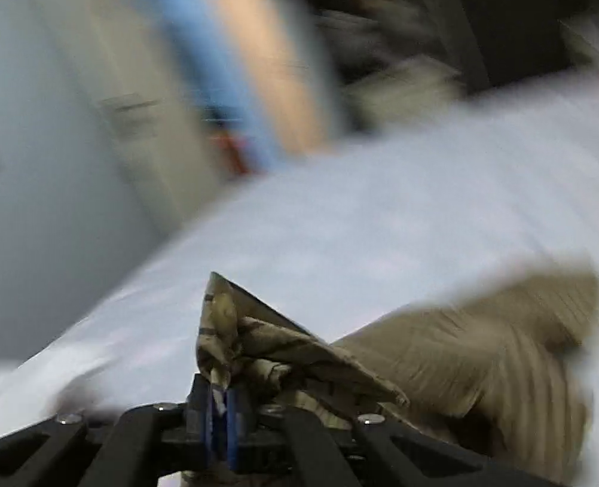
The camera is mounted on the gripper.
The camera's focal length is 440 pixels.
Q1. For this image, determine the depth of point (x=20, y=158).
A1. 1.62 m

Q2. Using depth, how far is point (x=20, y=158) from point (x=67, y=463)?
A2. 1.98 m

Q3. What's the camera depth reading for point (x=228, y=61)?
A3. 3.49 m

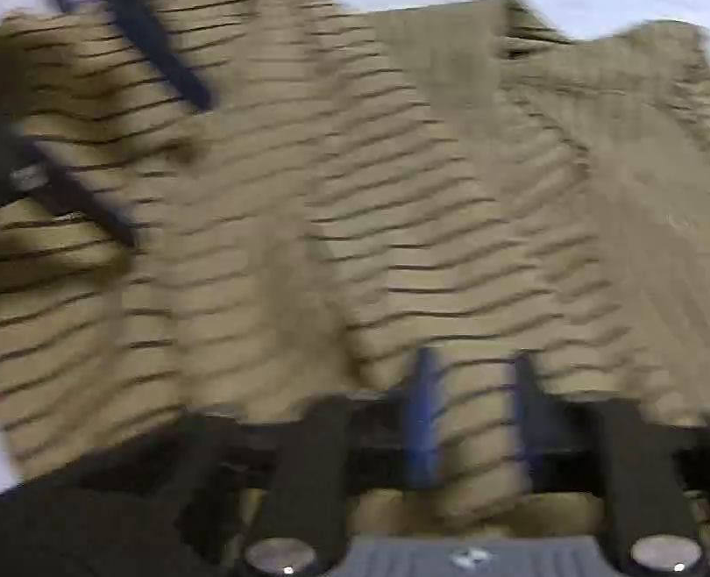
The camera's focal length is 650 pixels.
Q4. For this image, determine the depth of point (x=190, y=209).
A4. 0.23 m

Q5. Using depth, how far is point (x=62, y=104) from point (x=330, y=71)?
A5. 0.11 m

Q6. What's the camera depth reading for point (x=199, y=247)?
A6. 0.22 m

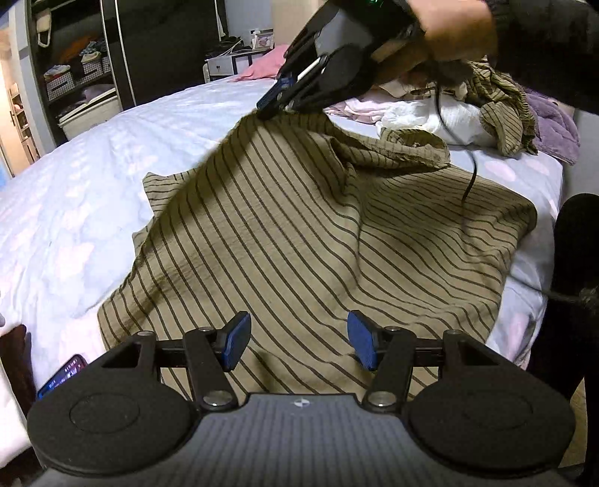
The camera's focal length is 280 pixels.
Q7. For this image, determine the depth of point (x=249, y=69).
A7. 1.25 m

Q8. Using depth, how far is point (x=531, y=224) from point (x=450, y=253)?
A8. 0.15 m

Q9. What's the camera depth reading for point (x=104, y=73)?
A9. 1.59 m

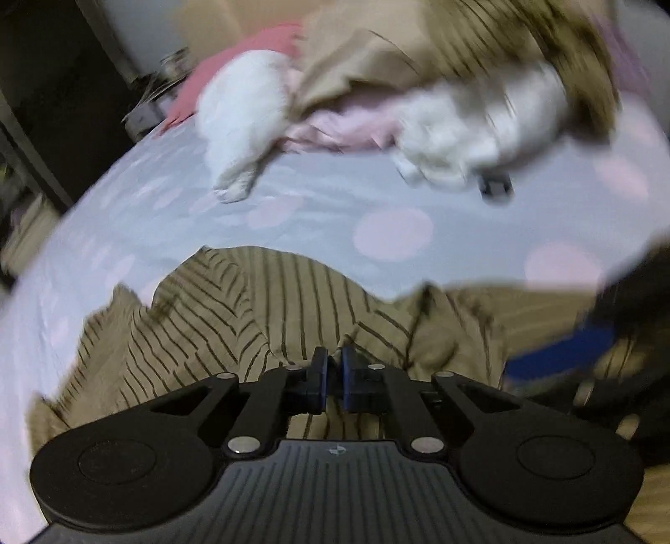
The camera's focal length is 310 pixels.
Q10. For this image, determine the depth of point (x=228, y=43).
A10. 1.09 m

Q11. Using depth, how far is point (x=467, y=181) from point (x=171, y=44)?
A11. 2.07 m

Q12. What's the camera depth reading for point (x=171, y=44)?
A12. 1.30 m

